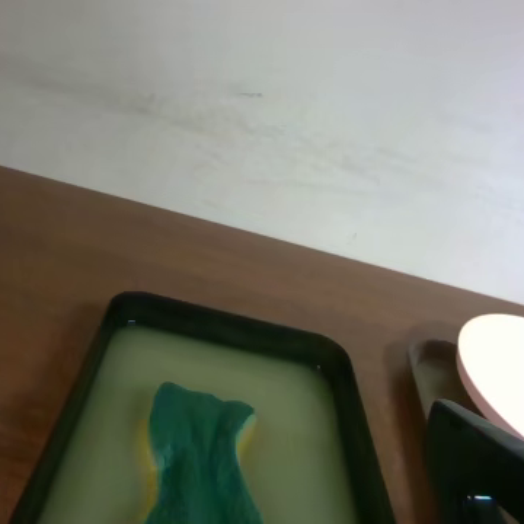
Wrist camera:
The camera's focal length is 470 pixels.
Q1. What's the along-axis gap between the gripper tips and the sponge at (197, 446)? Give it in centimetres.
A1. 12.8 cm.

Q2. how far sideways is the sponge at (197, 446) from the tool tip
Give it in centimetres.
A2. Right 0.2 cm.

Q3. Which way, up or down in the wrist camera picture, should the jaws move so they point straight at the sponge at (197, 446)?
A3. Down.

